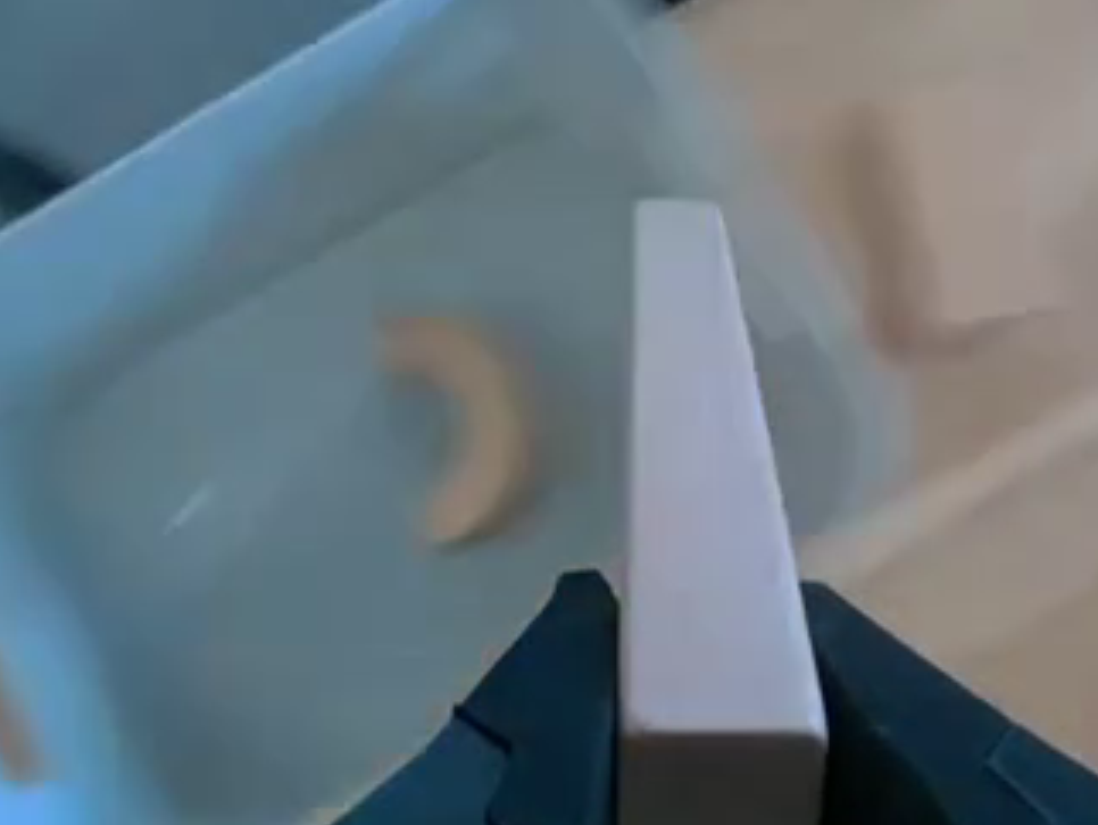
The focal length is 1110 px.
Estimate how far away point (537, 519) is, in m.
0.29
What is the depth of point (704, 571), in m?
0.09
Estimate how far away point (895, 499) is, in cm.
28.8
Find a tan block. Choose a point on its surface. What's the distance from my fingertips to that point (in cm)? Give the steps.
Where the fingertips would meet: at (702, 646), depth ≈ 11.0 cm
Tan block: at (717, 594), depth ≈ 9.0 cm
Forward = object depth − fingertip depth = 9.0 − 11.0 = -2.0 cm
Right of the fingertips ≈ -0.1 cm
Down from the fingertips ≈ -0.8 cm
Total distance = √(forward² + right² + down²) = √((-2.0)² + (-0.1)² + (-0.8)²) = 2.2 cm
